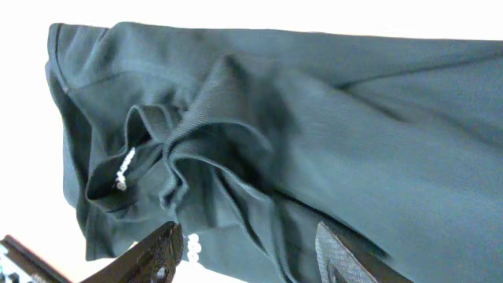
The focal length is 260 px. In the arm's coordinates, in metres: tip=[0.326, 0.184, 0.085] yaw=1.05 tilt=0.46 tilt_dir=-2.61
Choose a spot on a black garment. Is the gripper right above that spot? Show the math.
Black garment: at (294, 130)
Spot straight below the gripper: (296, 173)
Error right in the picture ~ -0.003 m
Error up in the picture ~ 0.028 m
Picture right, in the arm's axes = (cos(yaw), sin(yaw)) = (cos(1.05), sin(1.05)) = (0.498, 0.867)
Picture up, in the arm's axes = (-sin(yaw), cos(yaw)) = (-0.867, 0.498)
Move = error right * picture right + error up * picture up = -0.003 * (0.498, 0.867) + 0.028 * (-0.867, 0.498) = (-0.026, 0.011) m
Goal = tip + move = (0.326, 0.184) + (-0.026, 0.011) = (0.300, 0.195) m
Distance to move = sqrt((-0.026)**2 + 0.011**2) = 0.028 m
Lined up (within 0.02 m)? 0.028 >= 0.02, so no
